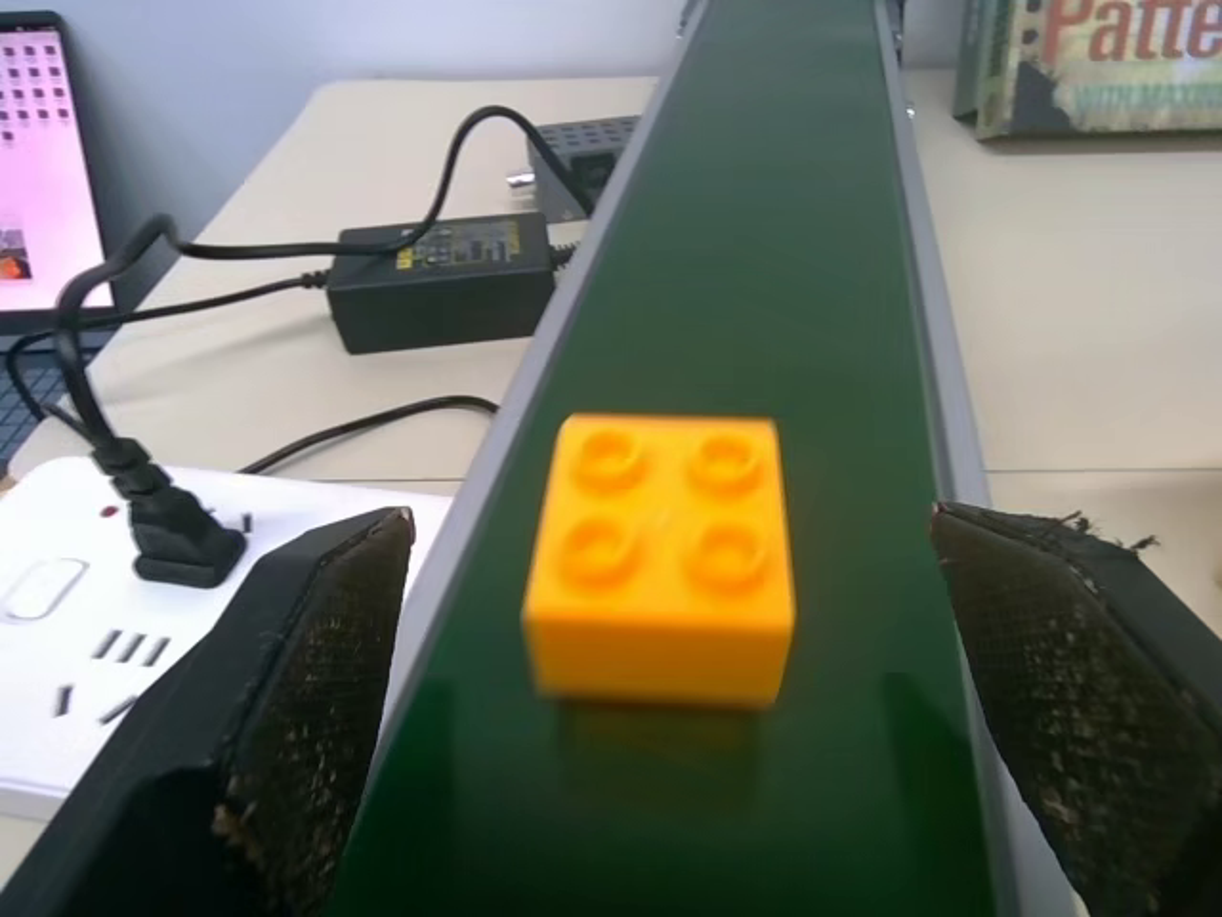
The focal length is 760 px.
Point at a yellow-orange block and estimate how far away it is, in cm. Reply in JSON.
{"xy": [659, 554], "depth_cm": 9.8}
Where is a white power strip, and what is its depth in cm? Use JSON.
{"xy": [79, 631], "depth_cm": 18.7}
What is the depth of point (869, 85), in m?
0.31
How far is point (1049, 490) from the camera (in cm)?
23.5
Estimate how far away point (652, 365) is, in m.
0.17
